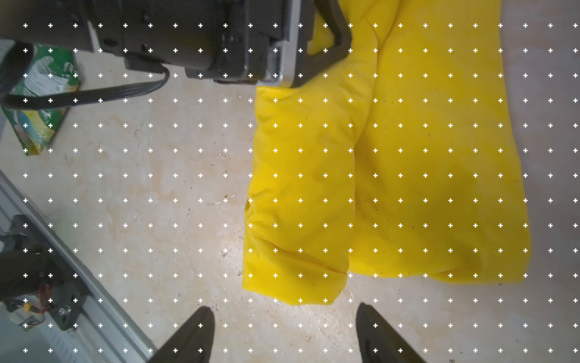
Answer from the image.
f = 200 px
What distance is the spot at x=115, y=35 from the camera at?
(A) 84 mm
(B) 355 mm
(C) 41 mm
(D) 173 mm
A
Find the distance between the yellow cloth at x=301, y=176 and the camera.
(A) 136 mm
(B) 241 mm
A
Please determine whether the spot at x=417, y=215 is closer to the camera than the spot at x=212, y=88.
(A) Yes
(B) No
A
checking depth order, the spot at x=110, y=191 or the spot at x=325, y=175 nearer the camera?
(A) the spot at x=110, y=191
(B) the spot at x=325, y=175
B
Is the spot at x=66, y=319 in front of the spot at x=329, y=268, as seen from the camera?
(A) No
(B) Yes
A
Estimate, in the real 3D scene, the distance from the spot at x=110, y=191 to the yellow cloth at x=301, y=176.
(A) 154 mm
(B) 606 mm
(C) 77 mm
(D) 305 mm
D
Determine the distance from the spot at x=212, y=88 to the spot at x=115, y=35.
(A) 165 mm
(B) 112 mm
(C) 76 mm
A
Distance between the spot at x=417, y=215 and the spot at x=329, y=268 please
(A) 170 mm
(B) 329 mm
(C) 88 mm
C
